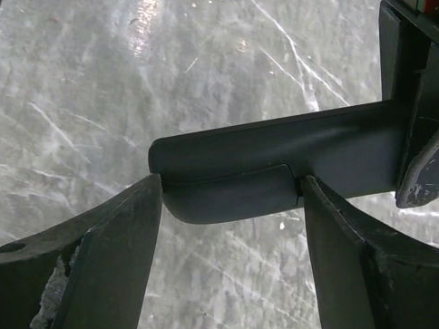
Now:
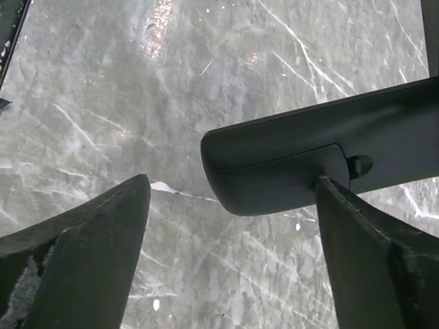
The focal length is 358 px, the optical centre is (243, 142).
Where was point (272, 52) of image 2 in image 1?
[260, 48]
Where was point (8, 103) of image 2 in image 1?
out of view
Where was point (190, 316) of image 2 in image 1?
[171, 316]
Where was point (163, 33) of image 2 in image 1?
[147, 28]
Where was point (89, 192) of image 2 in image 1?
[68, 194]
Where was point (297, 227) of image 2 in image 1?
[282, 226]
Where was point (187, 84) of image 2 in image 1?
[171, 82]
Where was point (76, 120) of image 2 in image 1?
[54, 119]
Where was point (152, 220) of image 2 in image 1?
hidden
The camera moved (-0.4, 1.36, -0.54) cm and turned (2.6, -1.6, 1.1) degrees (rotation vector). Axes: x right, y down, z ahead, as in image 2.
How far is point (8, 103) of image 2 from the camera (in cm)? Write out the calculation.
Same point in image 1: out of view, so can't triangulate
Estimated depth ≈ 21.7 cm
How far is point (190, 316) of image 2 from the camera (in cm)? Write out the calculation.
Same point in image 1: (171, 316)
Lens distortion: small
Corrected for the turn = (171, 316) rotated by (-2.6, 1.6, -1.1) degrees = (183, 337)
Parallax in y = 337 − 316 = 21 px
Pixels from centre = 337 − 142 = 195 px
Depth = (focal length × move down − pixels from centre × move ahead) ÷ parallax = (358 × 1.36 − 195 × (-0.54)) ÷ 21 = (486.88 − (-105.3)) ÷ 21 = 592.18 ÷ 21 = 28.2 cm
